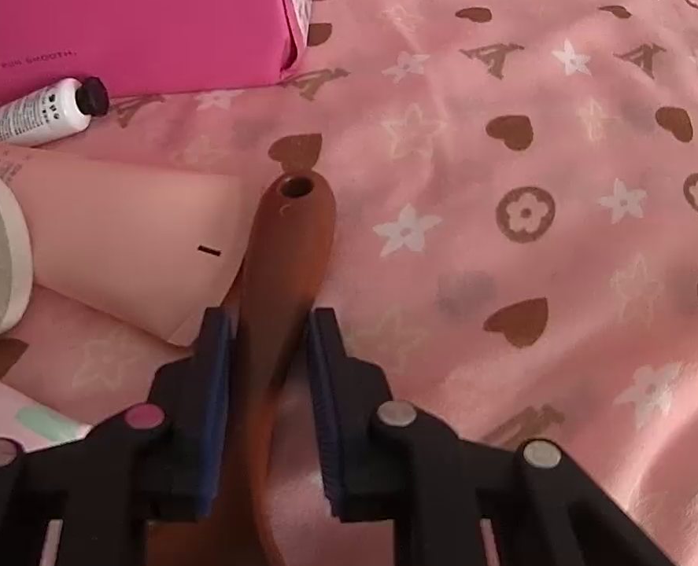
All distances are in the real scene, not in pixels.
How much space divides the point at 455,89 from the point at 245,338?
0.121 m

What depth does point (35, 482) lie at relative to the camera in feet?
0.205

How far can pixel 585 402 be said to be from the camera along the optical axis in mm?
112

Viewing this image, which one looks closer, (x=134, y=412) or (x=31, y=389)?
(x=134, y=412)

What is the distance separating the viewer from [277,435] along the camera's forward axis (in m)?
0.113

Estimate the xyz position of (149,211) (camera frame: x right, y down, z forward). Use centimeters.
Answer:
(-6.2, -2.2, 14.0)

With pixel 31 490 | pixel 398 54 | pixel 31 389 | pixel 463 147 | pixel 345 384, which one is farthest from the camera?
pixel 398 54

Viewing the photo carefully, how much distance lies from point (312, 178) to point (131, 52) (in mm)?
98

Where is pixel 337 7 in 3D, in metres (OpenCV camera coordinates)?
(-0.002, -0.130, 0.203)

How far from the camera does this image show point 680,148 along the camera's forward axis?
0.153 m

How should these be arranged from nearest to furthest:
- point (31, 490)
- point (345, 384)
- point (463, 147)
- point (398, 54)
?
1. point (31, 490)
2. point (345, 384)
3. point (463, 147)
4. point (398, 54)

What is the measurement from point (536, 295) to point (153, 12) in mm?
160

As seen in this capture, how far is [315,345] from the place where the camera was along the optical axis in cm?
10.7

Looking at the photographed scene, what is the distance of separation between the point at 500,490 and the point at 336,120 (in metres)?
0.135

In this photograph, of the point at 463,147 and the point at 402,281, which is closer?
the point at 402,281

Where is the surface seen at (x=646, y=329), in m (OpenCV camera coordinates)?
(0.086, 0.017, 0.121)

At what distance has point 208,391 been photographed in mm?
87

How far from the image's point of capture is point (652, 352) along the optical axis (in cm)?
11.6

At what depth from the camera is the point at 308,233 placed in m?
0.130

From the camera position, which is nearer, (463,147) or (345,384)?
(345,384)

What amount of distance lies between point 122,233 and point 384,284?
0.260 ft

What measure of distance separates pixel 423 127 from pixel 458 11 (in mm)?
83

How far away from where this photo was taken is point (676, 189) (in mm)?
145
